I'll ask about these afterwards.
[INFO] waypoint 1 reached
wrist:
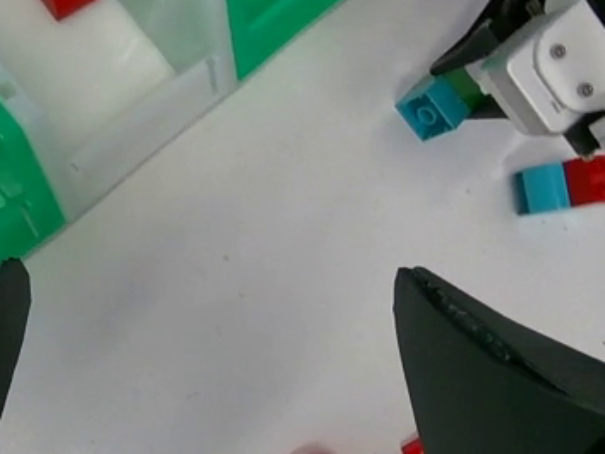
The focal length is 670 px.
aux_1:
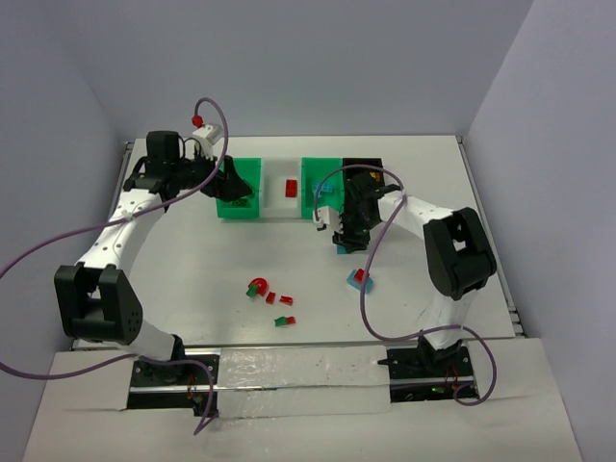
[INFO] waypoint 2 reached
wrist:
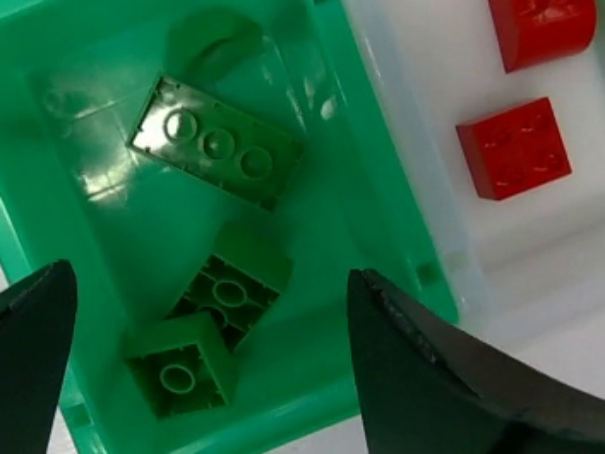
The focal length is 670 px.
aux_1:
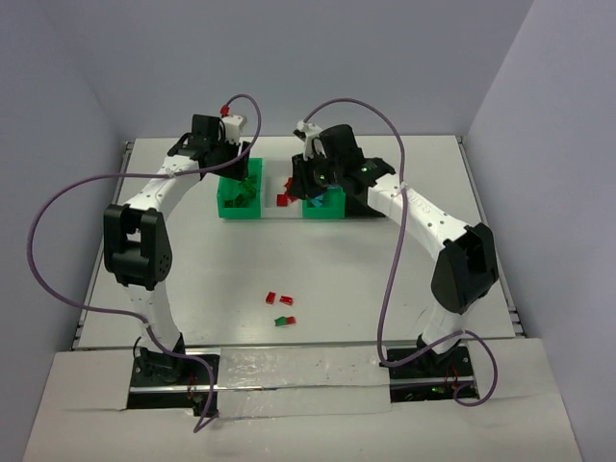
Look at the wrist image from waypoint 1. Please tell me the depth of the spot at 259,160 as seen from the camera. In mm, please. Maybe 399 millimetres.
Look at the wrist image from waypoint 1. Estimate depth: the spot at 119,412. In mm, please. I'd estimate 342 millimetres.
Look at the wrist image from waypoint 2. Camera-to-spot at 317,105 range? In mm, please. Around 232 millimetres.
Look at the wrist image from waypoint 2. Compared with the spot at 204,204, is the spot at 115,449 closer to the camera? yep
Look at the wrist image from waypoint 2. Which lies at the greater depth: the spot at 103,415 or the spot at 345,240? the spot at 345,240
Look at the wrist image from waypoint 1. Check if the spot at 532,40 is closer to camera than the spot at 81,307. yep
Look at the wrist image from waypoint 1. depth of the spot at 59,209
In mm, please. 305 millimetres or so.
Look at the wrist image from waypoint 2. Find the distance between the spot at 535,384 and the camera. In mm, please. It's roughly 87 millimetres from the lens.
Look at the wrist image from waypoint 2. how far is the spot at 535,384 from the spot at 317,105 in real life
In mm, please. About 159 millimetres.
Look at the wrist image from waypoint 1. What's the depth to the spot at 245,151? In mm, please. Close to 396 millimetres.
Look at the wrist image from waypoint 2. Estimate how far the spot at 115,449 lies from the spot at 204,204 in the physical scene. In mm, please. Around 103 millimetres.
